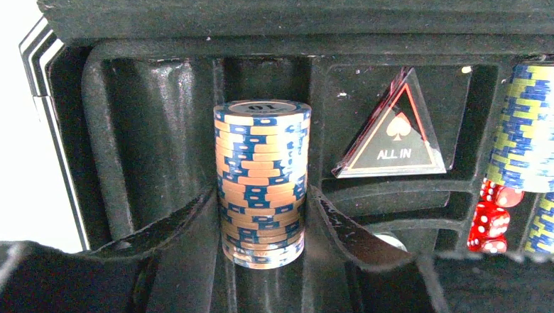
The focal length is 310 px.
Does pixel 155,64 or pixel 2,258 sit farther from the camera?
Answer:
Pixel 155,64.
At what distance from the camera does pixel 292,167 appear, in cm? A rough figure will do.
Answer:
~12 centimeters.
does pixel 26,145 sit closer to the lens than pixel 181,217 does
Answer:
No.
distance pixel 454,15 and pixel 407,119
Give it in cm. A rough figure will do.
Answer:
~7 centimeters.
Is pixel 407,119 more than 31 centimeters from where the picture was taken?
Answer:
No.
